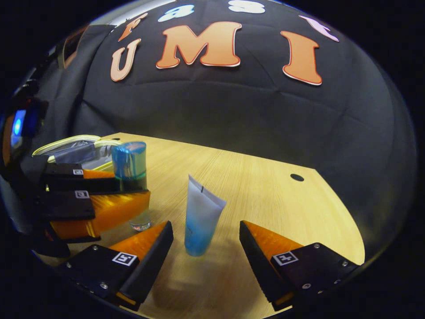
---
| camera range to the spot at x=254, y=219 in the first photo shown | 23.8 centimeters. |
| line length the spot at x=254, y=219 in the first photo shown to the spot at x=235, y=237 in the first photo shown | 6.1 centimeters. |
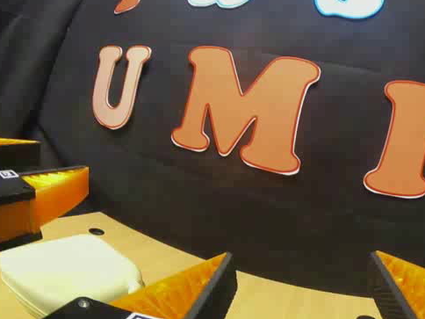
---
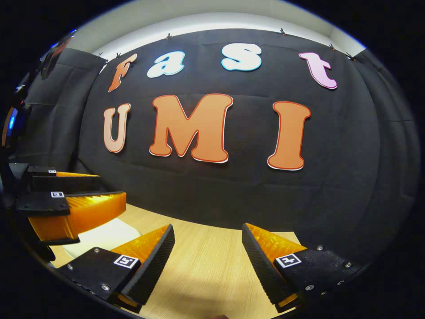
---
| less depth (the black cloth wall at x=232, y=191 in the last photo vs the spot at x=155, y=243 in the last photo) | The spot at x=155, y=243 in the last photo. |
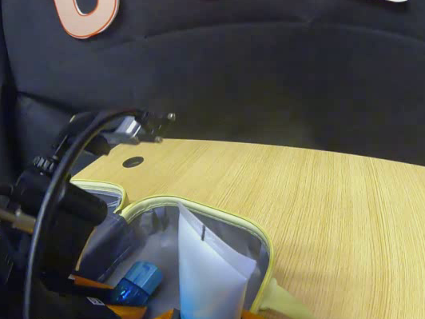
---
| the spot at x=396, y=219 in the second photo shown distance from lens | 53.9 centimeters. |
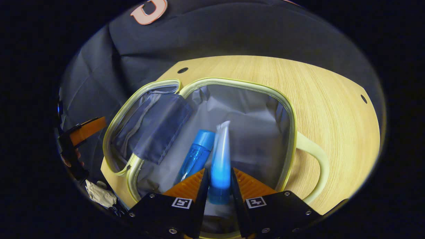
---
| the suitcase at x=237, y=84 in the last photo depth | 19.4 centimeters. |
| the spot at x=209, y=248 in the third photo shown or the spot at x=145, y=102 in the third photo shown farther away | The spot at x=145, y=102 in the third photo shown. |
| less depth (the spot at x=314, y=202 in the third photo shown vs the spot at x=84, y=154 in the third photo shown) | The spot at x=314, y=202 in the third photo shown. |
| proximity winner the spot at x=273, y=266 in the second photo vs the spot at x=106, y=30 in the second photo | The spot at x=273, y=266 in the second photo. |
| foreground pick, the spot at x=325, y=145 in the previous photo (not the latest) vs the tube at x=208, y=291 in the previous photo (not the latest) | The tube at x=208, y=291 in the previous photo (not the latest). |
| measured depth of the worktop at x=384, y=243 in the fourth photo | 28.7 centimeters. |
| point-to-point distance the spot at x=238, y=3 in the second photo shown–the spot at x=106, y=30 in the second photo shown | 59.3 centimeters. |
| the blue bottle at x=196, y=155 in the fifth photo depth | 16.7 centimeters. |
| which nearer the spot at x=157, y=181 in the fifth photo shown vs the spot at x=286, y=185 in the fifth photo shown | The spot at x=286, y=185 in the fifth photo shown. |
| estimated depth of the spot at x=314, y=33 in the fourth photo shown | 36.2 centimeters. |
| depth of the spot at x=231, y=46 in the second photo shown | 70.4 centimeters. |
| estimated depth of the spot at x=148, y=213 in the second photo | 89.1 centimeters. |
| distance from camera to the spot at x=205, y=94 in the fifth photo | 24.5 centimeters. |
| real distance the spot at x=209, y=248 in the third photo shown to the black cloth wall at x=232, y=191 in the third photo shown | 29.4 centimeters. |
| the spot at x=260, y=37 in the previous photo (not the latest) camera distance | 40.9 centimeters. |
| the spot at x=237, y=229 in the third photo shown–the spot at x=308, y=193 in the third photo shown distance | 39.0 centimeters. |
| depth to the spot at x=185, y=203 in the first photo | 26.8 centimeters. |
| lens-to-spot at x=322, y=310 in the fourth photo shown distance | 22.0 centimeters. |
